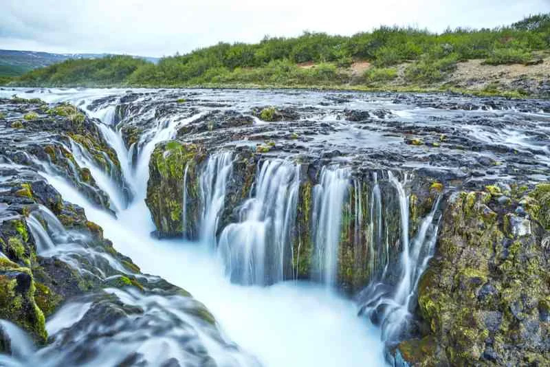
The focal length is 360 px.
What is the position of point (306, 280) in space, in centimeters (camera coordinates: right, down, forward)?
(70, 213, 800)

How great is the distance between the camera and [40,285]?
5.00m

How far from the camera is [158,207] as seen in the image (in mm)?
10164

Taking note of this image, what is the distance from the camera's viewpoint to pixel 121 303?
5340 millimetres

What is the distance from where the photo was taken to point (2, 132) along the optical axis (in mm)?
11117

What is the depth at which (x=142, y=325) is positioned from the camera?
5094 mm

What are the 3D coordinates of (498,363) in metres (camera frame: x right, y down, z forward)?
(2.76, 2.22, 4.50)

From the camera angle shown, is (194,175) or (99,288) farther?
(194,175)

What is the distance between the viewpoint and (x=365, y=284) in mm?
7148

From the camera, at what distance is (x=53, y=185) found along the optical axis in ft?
28.5

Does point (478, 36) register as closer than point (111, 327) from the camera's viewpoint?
No

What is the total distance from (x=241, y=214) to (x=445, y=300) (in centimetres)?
464

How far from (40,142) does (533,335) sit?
11.5 metres

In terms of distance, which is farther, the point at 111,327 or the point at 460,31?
the point at 460,31

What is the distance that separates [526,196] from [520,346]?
235 cm

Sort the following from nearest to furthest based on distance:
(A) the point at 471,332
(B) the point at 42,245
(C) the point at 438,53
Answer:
(A) the point at 471,332 < (B) the point at 42,245 < (C) the point at 438,53

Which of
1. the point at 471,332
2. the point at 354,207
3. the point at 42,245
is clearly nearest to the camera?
the point at 471,332

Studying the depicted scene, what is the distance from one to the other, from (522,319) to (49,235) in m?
7.09

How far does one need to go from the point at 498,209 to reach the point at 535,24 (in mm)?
52665

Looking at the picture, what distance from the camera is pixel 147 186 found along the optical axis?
34.8 ft

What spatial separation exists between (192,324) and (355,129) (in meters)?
9.10

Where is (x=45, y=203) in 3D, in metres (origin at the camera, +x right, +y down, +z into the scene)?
(-4.24, 0.36, 6.73)

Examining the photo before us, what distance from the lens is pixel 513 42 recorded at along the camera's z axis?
34250 mm
